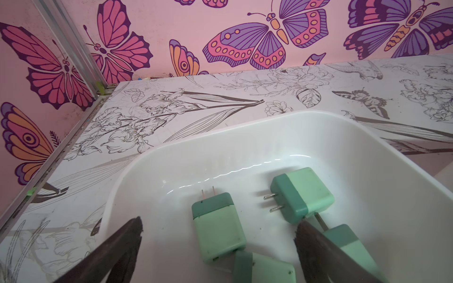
camera to the plug at column 301, row 193 distance pls
Relative to the camera, the plug at column 301, row 193 sits at a depth of 0.157 m.
does the gripper need to shift right to line up with the plug at column 301, row 193
yep
